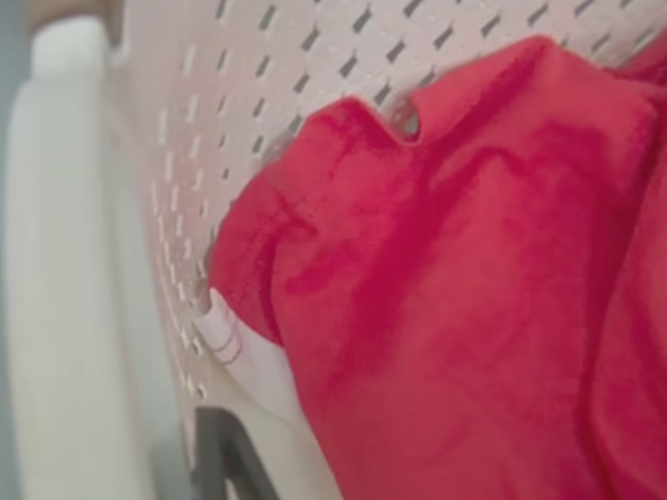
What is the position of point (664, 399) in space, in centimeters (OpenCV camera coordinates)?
(7.7, 3.6, 19.4)

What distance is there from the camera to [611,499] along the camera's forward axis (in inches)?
7.47

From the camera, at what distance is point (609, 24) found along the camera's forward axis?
0.217m

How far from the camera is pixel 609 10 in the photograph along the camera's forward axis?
0.703 ft

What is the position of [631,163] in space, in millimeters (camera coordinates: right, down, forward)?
(69, -20, 204)

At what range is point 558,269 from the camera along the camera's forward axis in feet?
0.650

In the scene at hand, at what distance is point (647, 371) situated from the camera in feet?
0.641

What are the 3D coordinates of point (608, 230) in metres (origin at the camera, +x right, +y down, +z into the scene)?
(0.065, -0.004, 0.205)

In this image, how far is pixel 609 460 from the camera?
0.187 metres

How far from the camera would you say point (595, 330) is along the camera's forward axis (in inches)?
7.85

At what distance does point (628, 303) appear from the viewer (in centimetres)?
19.7

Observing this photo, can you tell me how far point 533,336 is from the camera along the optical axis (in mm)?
192
